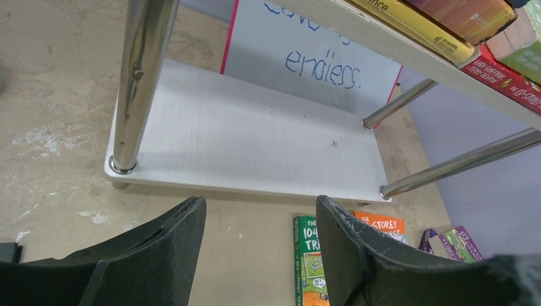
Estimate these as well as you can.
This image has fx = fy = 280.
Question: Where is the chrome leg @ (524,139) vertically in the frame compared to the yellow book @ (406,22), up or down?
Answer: down

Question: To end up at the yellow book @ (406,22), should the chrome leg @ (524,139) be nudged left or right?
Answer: left

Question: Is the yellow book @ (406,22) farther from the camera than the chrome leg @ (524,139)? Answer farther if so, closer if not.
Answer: closer

